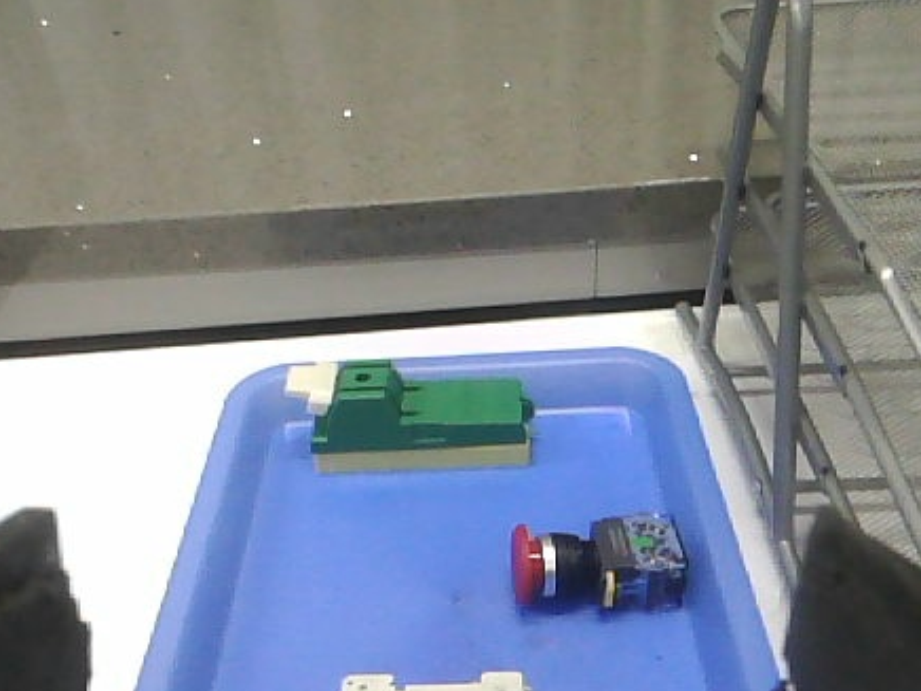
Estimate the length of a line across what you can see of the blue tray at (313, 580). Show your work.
True size ~ 25.6 cm
Opposite edges: (158, 630), (762, 627)
Size in pixels = sqrt((762 - 158)**2 + (630 - 627)**2) = 604 px
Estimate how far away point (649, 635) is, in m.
0.465
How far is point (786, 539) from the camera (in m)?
0.489
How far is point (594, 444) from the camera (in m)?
0.574
